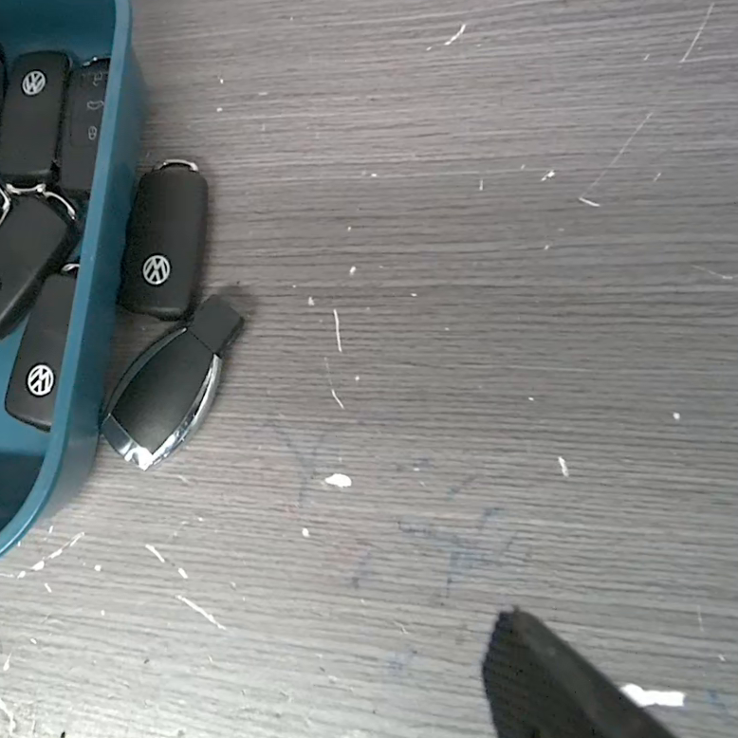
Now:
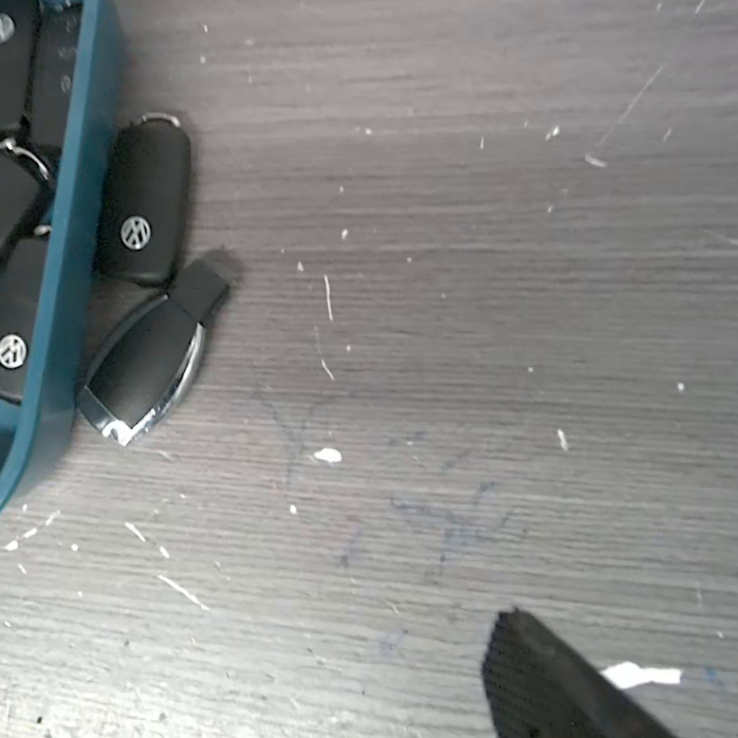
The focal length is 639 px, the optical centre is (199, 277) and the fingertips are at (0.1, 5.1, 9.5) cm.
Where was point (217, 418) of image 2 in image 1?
[233, 445]
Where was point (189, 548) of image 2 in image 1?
[206, 569]
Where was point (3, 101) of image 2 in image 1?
[35, 149]
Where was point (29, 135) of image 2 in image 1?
[59, 179]
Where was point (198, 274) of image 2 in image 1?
[215, 308]
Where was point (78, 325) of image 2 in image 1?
[102, 356]
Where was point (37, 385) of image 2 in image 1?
[65, 411]
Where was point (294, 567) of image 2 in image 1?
[307, 588]
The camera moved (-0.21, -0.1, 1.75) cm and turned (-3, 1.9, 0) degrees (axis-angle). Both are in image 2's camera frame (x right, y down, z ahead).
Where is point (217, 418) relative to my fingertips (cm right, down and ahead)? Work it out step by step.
In image 1: (233, 445)
Lens distortion: small
Corrected for the turn = (233, 445) rotated by (3, -1.9, 0) degrees = (211, 410)
Parallax in y = 410 - 418 = -8 px, too small to triangulate
Depth by eye ≈ 25.3 cm
Right of the camera ≈ 0.7 cm
Down from the camera ≈ 5.2 cm
From the fingertips = (right, down, depth) - fingertips = (0.7, 5.2, 25.3) - (0.1, 5.1, 9.5) = (0.6, 0.1, 15.8) cm
Would closing now pinch that exact spot? no
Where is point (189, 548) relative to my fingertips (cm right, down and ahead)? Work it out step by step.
In image 1: (206, 569)
Lens distortion: small, but non-square pixels can throw off triangulation
Depth by eye ≈ 24.6 cm
Right of the camera ≈ -0.4 cm
Down from the camera ≈ 9.8 cm
From the fingertips = (right, down, depth) - fingertips = (-0.4, 9.8, 24.6) - (0.1, 5.1, 9.5) = (-0.5, 4.7, 15.1) cm
Would closing now pinch that exact spot? no
